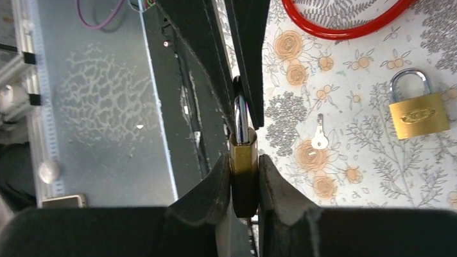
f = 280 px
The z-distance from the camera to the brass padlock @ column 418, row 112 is 28.2 centimetres.
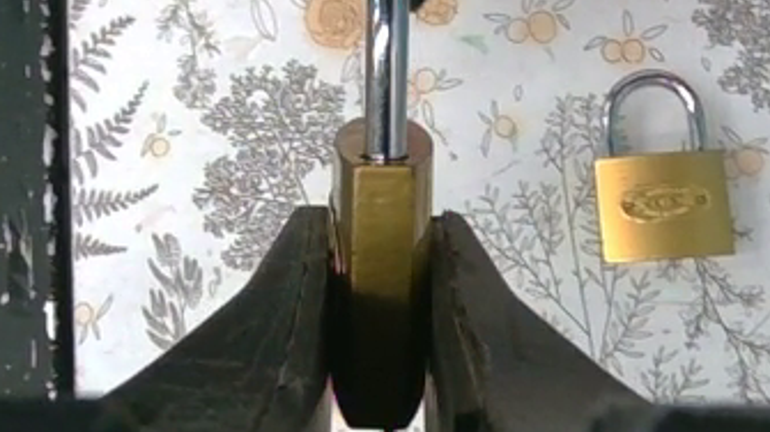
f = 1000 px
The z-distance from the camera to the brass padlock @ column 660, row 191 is 36.5 centimetres.
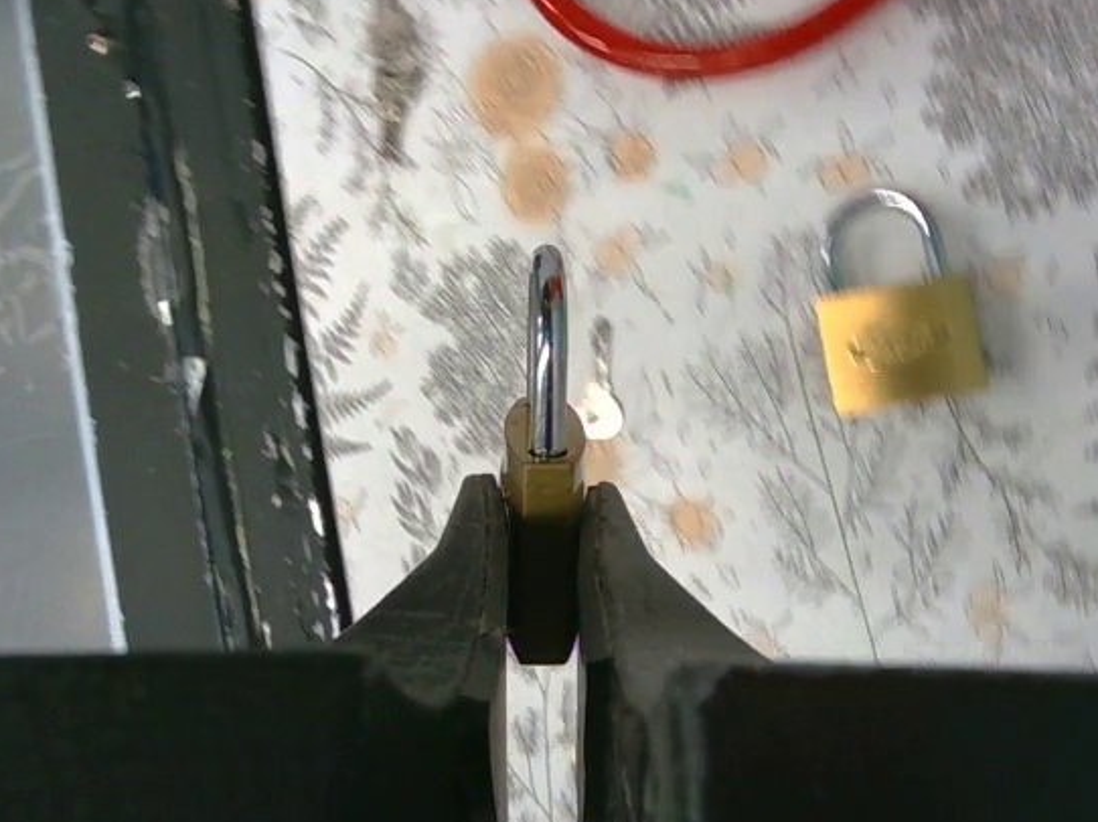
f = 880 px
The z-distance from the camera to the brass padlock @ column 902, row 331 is 28.1 centimetres.
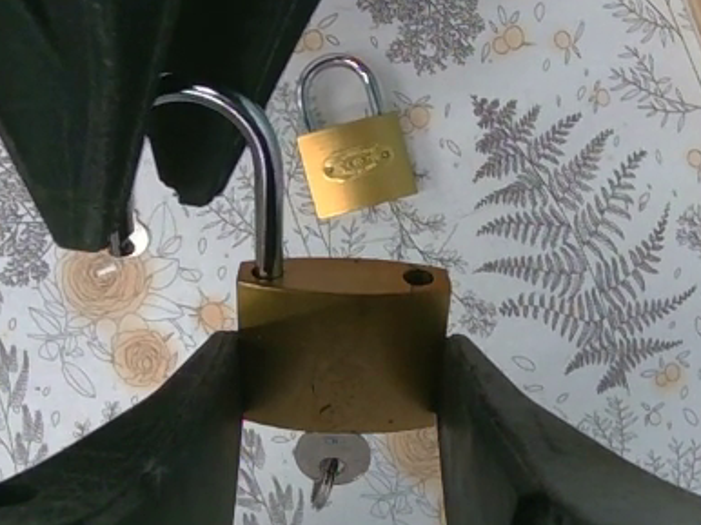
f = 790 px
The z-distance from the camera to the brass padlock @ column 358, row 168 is 35.4 centimetres.
